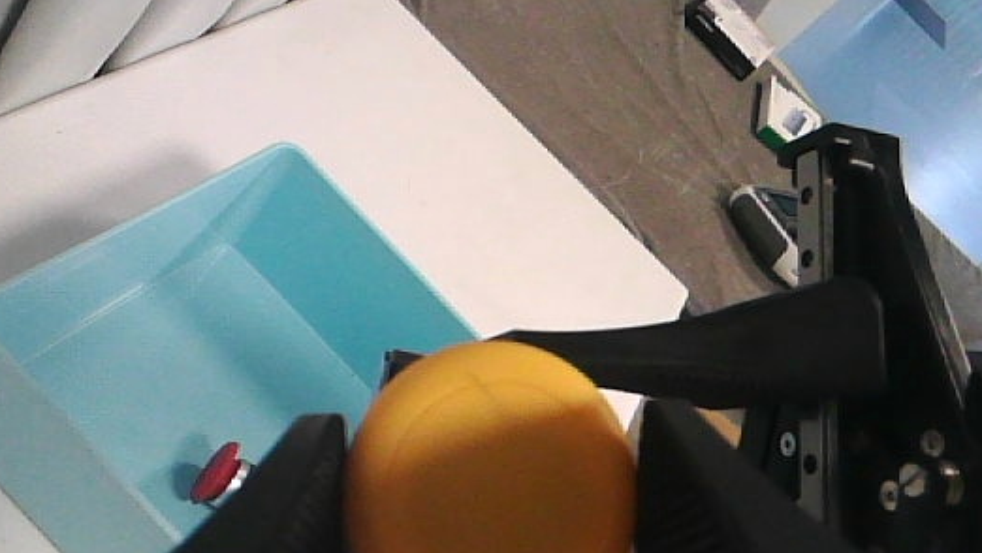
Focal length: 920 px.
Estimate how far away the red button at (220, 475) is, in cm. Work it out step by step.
Actual size: about 3.4 cm
Edges: (194, 502), (240, 456)
Size in the image = sqrt((240 - 194)^2 + (502 - 456)^2) = 65 px
Depth = focal length * actual size / size in the image = 920 * 3.4 / 65 = 48.1 cm
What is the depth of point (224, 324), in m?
0.606
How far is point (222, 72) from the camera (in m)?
0.745
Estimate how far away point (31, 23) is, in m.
0.542
